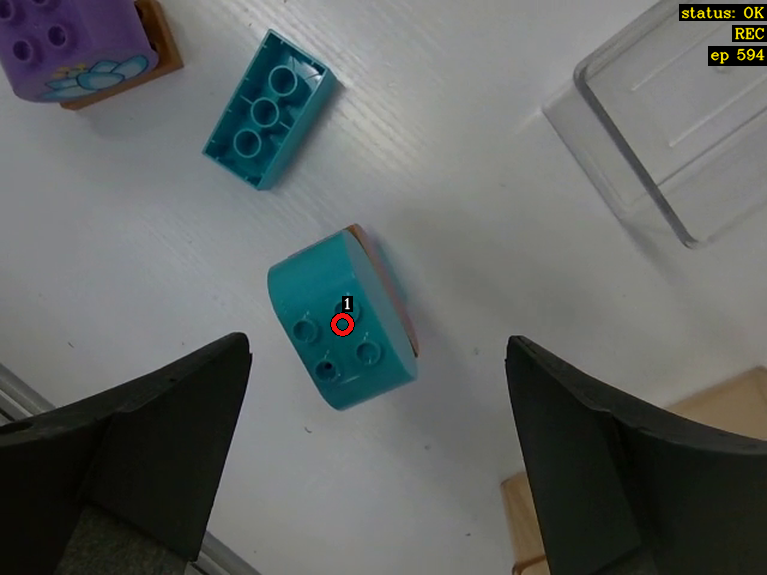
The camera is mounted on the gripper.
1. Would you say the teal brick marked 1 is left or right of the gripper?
left
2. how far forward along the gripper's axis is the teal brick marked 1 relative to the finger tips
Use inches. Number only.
0.4
